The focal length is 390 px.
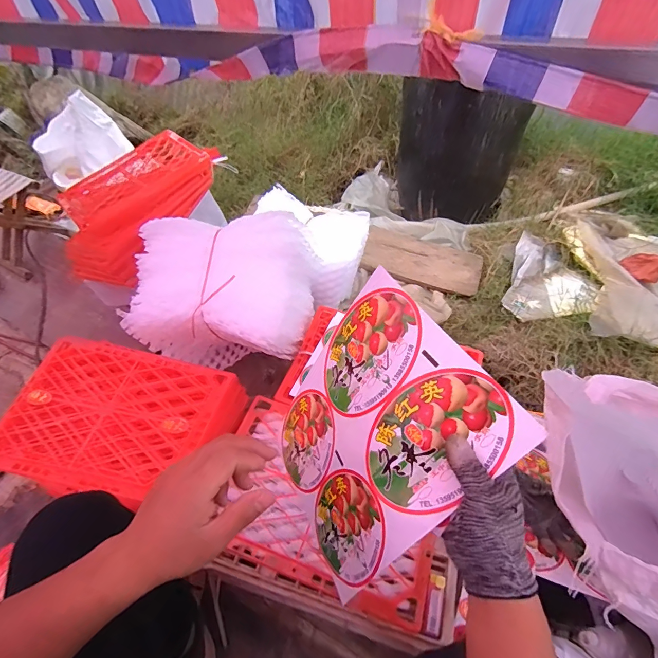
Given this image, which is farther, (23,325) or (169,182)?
(23,325)

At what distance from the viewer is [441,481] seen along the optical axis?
0.371 metres

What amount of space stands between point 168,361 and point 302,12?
30.72 inches

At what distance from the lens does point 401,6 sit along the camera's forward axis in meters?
0.694

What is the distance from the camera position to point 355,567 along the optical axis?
17.19 inches

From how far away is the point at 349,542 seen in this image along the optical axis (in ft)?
1.471

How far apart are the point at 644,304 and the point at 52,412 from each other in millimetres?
1633

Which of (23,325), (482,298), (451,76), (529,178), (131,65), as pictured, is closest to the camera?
(451,76)

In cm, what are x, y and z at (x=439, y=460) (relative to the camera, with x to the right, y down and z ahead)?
(10.9, 13.0, 37.7)

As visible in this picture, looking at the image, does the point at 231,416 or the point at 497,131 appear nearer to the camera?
the point at 231,416

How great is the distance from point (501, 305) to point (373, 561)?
3.208ft

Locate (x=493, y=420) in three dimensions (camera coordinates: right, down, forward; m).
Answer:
(0.155, 0.087, 0.360)

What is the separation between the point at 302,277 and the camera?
0.963 metres

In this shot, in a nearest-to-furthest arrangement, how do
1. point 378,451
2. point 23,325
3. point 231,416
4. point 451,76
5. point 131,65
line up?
point 378,451 → point 451,76 → point 231,416 → point 131,65 → point 23,325

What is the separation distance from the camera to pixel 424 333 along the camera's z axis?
0.388m

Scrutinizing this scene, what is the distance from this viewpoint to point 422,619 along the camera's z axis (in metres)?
0.582

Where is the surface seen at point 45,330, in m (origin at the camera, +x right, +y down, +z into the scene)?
(-1.052, 0.008, 1.442)

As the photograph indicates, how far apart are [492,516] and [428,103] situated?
1.457m

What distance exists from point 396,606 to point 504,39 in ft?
3.051

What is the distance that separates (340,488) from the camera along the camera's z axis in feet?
1.496

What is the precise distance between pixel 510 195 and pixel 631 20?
1123 mm

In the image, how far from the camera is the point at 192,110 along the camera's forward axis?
2.329 meters

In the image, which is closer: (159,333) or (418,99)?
(159,333)
